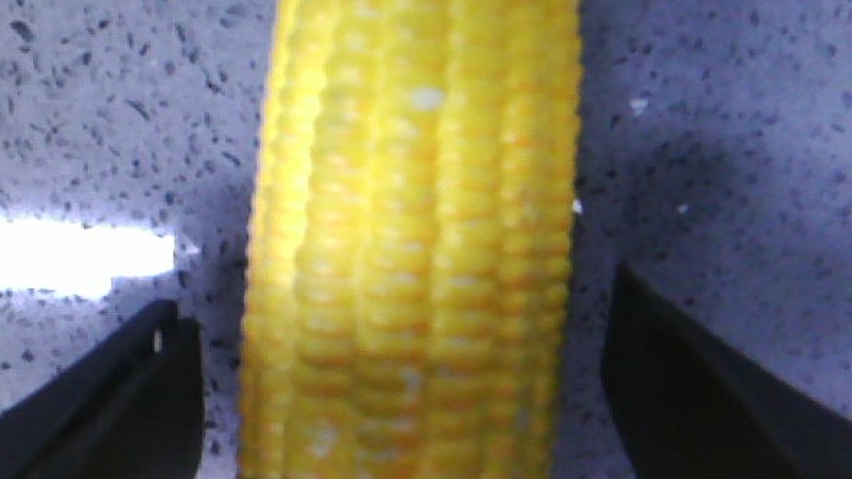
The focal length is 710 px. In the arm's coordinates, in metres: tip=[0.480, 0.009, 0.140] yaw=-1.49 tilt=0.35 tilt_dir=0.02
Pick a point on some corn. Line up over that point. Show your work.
Corn: at (413, 208)
Going straight down, the gripper lands at: (403, 346)
Offset right in the picture ≈ 0.001 m
Offset up in the picture ≈ 0.025 m
Picture right, in the arm's axes = (cos(yaw), sin(yaw)) = (cos(-1.49), sin(-1.49)) = (0.081, -0.997)
Picture up, in the arm's axes = (-sin(yaw), cos(yaw)) = (0.997, 0.081)
Move = offset right × picture right + offset up × picture up = 0.001 × (0.081, -0.997) + 0.025 × (0.997, 0.081) = (0.025, 0.001) m
New position = tip + move = (0.480, 0.009) + (0.025, 0.001) = (0.505, 0.010) m
Length of the move = √(0.025² + 0.001²) = 0.025 m
Lined up before moving (within 0.02 m)? 0.025 ≥ 0.02, so no
